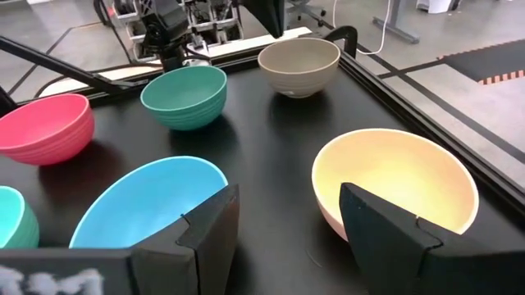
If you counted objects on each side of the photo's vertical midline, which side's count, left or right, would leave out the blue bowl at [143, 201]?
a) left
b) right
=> b
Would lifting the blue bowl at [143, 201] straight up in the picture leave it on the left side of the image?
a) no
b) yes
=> b
